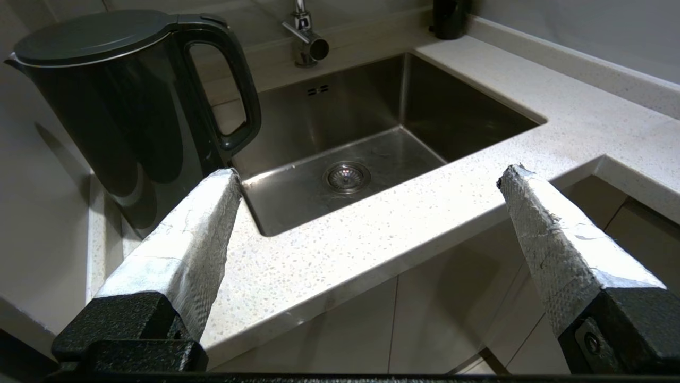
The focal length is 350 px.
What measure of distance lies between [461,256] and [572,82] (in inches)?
17.49

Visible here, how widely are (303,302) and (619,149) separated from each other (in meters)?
0.510

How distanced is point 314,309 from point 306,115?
21.02 inches

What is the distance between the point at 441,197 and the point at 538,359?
0.651 metres

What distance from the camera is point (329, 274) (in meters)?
0.374

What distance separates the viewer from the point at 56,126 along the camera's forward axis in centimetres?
40.2

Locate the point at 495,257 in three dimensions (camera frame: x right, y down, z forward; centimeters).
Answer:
(25.2, 10.0, 56.3)

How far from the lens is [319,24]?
0.804m

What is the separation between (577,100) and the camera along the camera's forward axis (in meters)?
0.618

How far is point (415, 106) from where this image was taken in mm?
882

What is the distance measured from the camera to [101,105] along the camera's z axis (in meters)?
0.295

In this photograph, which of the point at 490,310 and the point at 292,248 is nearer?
the point at 292,248

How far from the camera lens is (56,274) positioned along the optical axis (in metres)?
0.286

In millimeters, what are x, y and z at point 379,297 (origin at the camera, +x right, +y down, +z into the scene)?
(49, 128, 441)

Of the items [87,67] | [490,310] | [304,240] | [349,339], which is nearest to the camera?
[87,67]

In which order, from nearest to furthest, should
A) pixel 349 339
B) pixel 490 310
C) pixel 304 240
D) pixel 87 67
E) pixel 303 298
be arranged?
pixel 87 67 → pixel 303 298 → pixel 304 240 → pixel 349 339 → pixel 490 310

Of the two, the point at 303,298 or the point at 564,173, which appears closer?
the point at 303,298

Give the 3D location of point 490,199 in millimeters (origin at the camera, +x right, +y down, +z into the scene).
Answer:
(193, 4, 450)

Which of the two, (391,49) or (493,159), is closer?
(493,159)

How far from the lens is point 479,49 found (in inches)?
31.51

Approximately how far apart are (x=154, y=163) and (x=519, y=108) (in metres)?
0.590

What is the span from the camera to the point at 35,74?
0.276 m

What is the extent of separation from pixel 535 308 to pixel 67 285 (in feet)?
2.809
